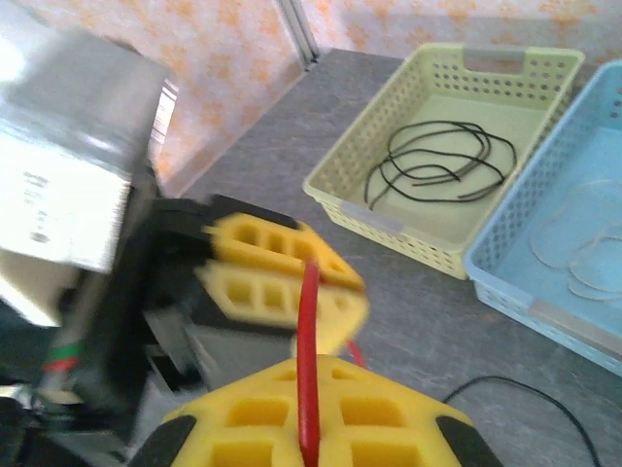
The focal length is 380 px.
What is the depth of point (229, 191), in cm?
64.4
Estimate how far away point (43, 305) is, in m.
0.12
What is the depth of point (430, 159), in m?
0.52
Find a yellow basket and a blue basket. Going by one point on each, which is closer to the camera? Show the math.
Yellow basket: pixel (517, 101), depth ~ 50.5 cm
Blue basket: pixel (579, 155), depth ~ 43.4 cm
Comparison: 43.4 < 50.5
Answer: blue basket
